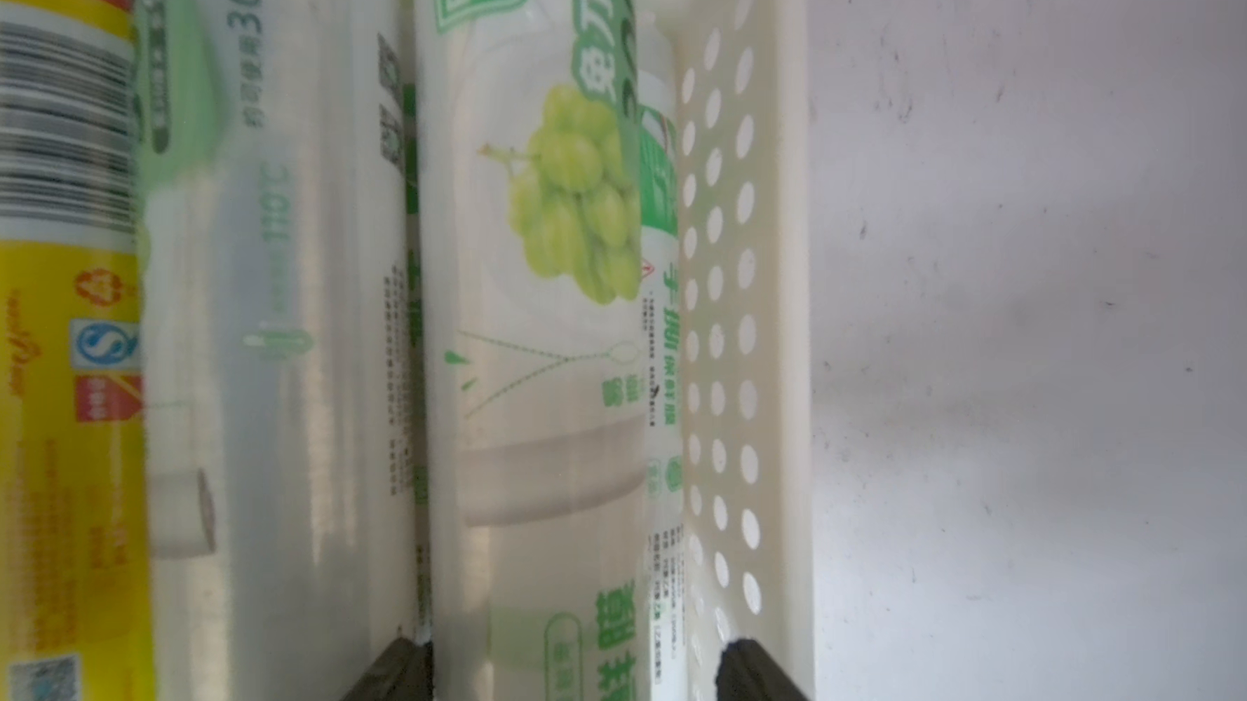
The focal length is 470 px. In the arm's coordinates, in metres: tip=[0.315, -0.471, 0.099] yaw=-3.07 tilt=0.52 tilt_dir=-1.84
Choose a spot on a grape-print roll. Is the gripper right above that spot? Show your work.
Grape-print roll: at (546, 416)
Spot straight below the gripper: (576, 662)
Error right in the picture ≈ -0.007 m
Error up in the picture ≈ 0.048 m
Picture right, in the arm's axes = (cos(yaw), sin(yaw)) = (cos(-3.07), sin(-3.07)) = (-0.997, -0.072)
Picture up, in the arm's axes = (-sin(yaw), cos(yaw)) = (0.072, -0.997)
Move = error right × picture right + error up × picture up = -0.007 × (-0.997, -0.072) + 0.048 × (0.072, -0.997) = (0.010, -0.047) m
Goal = tip + move = (0.315, -0.471) + (0.010, -0.047) = (0.325, -0.518) m
Length of the move = √(0.010² + (-0.047)²) = 0.048 m
Lined up (within 0.02 m)? 0.048 ≥ 0.02, so no
